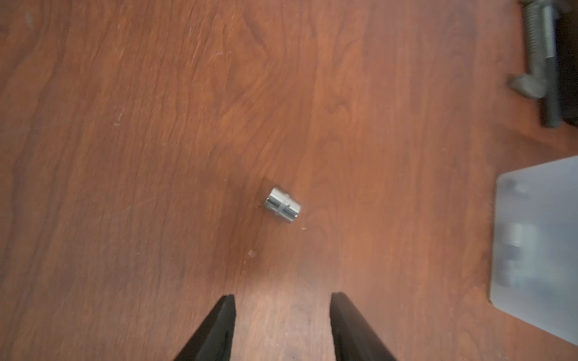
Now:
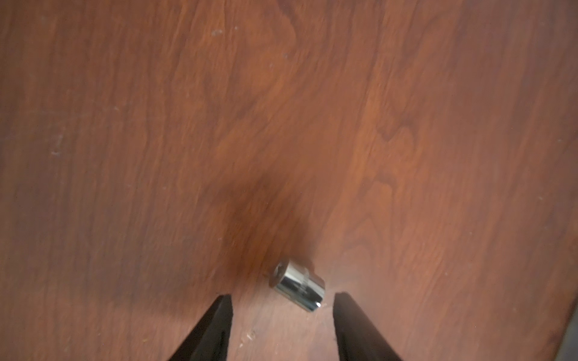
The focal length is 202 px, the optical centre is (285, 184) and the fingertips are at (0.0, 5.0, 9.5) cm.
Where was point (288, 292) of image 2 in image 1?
[273, 206]
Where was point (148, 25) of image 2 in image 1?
[178, 51]
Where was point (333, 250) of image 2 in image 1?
[306, 187]
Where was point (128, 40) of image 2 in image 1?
[165, 59]
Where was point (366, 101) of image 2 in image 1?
[314, 90]
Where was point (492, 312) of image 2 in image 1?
[431, 234]
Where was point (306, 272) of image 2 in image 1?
[286, 195]
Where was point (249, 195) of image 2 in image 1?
[244, 150]
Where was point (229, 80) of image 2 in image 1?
[227, 80]
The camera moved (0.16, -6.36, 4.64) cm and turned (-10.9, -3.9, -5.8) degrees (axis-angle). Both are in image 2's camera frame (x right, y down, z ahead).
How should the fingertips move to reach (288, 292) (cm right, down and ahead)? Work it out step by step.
In image 1: (273, 206)
Lens distortion: small
With the camera's turn undone = (273, 206) rotated by (10.9, 3.9, 5.8) degrees = (287, 167)
Disparity in y = 167 − 292 = -125 px
Pixels from centre = 167 − 184 = -17 px
Depth = (focal length × move down − pixels from centre × move ahead) ÷ disparity = (202 × (-6.36) − (-17) × 4.64) ÷ (-125) = (-1284.72 − (-78.88)) ÷ (-125) = -1205.84 ÷ (-125) = 9.6 cm
Right of the camera ≈ 0.2 cm
Down from the camera ≈ 4.8 cm
From the fingertips = (right, down, depth) − fingertips = (0.2, 4.8, 9.6) − (0.0, 5.0, 9.5) = (0.2, -0.2, 0.1) cm
Would closing now pinch that exact spot? yes
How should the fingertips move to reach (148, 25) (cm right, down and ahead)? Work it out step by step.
In image 1: (178, 51)
Lens distortion: small
With the camera's turn undone = (178, 51) rotated by (10.9, 3.9, 5.8) degrees = (197, -18)
Disparity in x = 197 − 148 = 49 px
Pixels from centre = 197 − 285 = -88 px
Depth = (focal length × move right − pixels from centre × move ahead) ÷ disparity = (202 × 0.16 − (-88) × 4.64) ÷ 49 = (32.32 − (-408.32)) ÷ 49 = 440.64 ÷ 49 = 9.0 cm
Right of the camera ≈ -6.1 cm
Down from the camera ≈ -6.7 cm
From the fingertips = (right, down, depth) − fingertips = (-6.1, -6.7, 9.0) − (0.0, 5.0, 9.5) = (-6.1, -11.7, -0.5) cm
Would closing now pinch that exact spot? no
